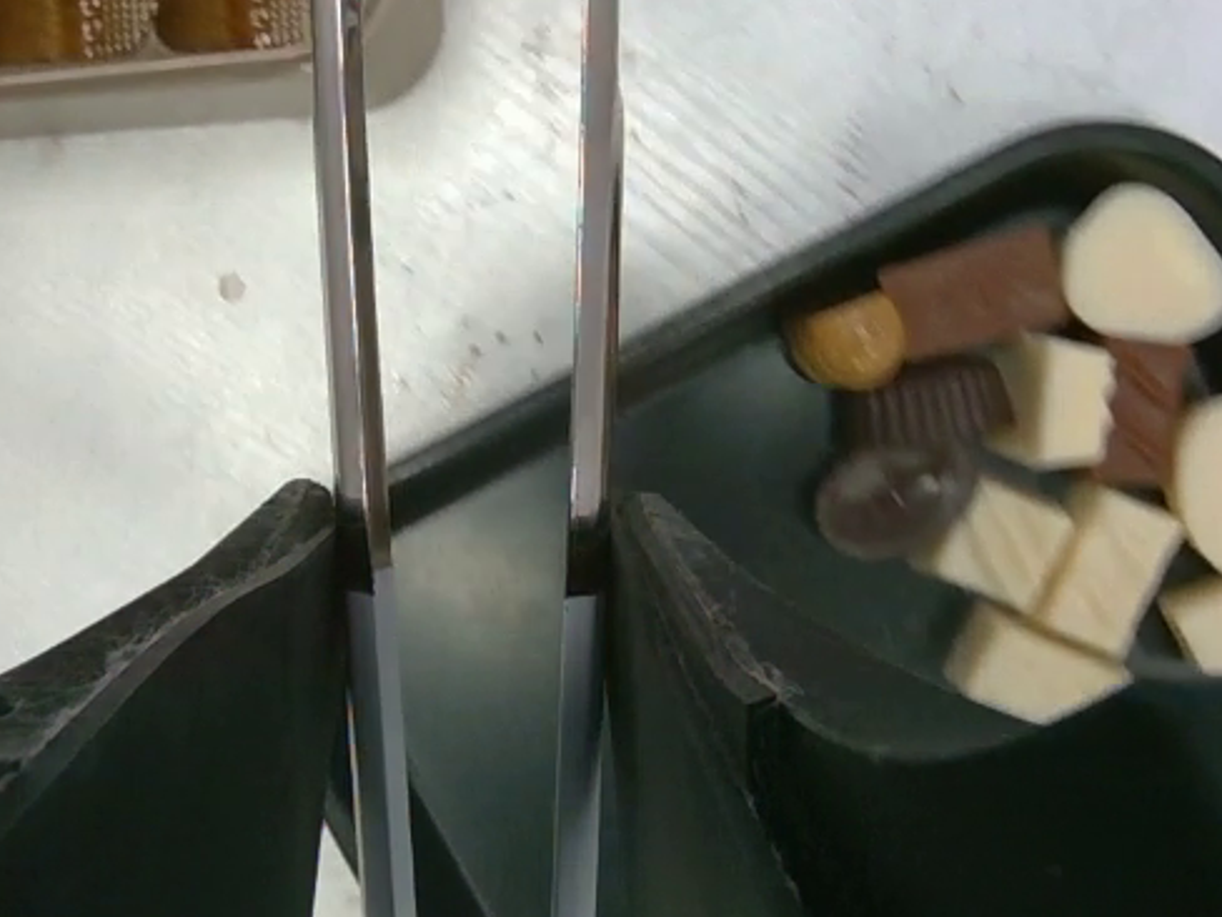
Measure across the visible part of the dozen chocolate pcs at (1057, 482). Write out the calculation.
Physical size ≈ 10.0 cm
Edges: (959, 245), (1128, 652)
Size in pixels = √((1128 − 959)² + (652 − 245)²) = 441 px
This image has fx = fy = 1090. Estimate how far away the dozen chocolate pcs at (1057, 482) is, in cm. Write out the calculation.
Depth = focal length × physical size / size in pixels = 1090 × 10.0 / 441 = 24.7 cm
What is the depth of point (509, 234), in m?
0.261
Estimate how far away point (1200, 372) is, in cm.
23.9
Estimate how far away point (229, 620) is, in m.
0.093
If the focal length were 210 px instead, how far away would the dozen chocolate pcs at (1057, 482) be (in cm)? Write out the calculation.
Depth = focal length × physical size / size in pixels = 210 × 10.0 / 441 = 4.8 cm
